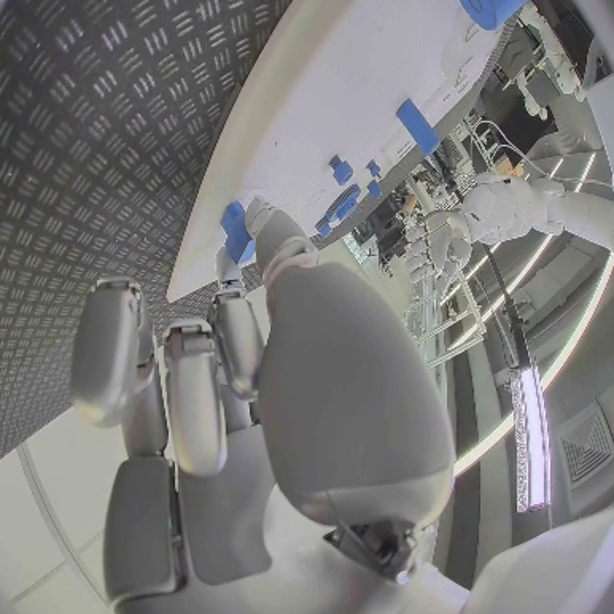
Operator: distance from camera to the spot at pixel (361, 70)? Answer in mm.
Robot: 75
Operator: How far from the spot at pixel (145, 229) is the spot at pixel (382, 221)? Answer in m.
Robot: 2.215
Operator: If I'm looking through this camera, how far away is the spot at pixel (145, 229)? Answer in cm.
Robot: 9.1
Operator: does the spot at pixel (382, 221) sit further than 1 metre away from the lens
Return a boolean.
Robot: true
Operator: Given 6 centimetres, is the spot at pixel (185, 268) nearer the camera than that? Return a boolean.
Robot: false
